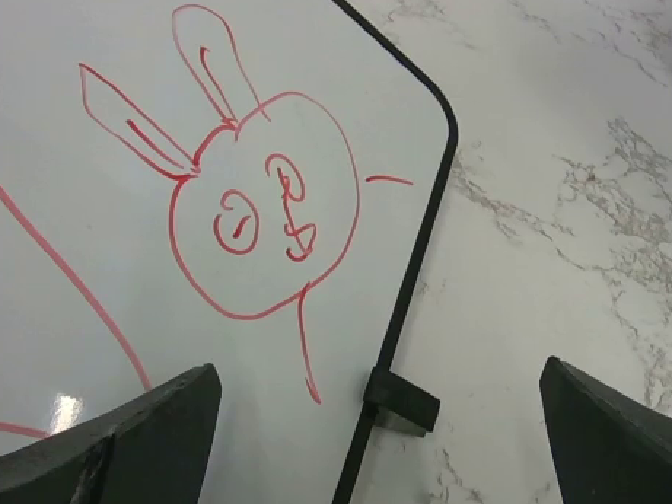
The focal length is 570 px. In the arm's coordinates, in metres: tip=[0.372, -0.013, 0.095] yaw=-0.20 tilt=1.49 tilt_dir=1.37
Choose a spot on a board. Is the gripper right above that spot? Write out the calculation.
Board: at (180, 168)
Where the gripper would land: (381, 482)
Offset right in the image ≈ -0.065 m
Offset up in the image ≈ 0.076 m
Image right, in the arm's axes = (cos(yaw), sin(yaw)) = (cos(-0.20), sin(-0.20)) = (0.980, -0.199)
Image up, in the arm's axes = (-sin(yaw), cos(yaw)) = (0.199, 0.980)
Move = offset right × image right + offset up × image up = -0.065 × (0.980, -0.199) + 0.076 × (0.199, 0.980) = (-0.049, 0.087) m
Target = tip + move = (0.372, -0.013) + (-0.049, 0.087) = (0.323, 0.074) m
Length of the move = √((-0.049)² + 0.087²) = 0.100 m
Lined up (within 0.02 m)? 0.100 ≥ 0.02, so no
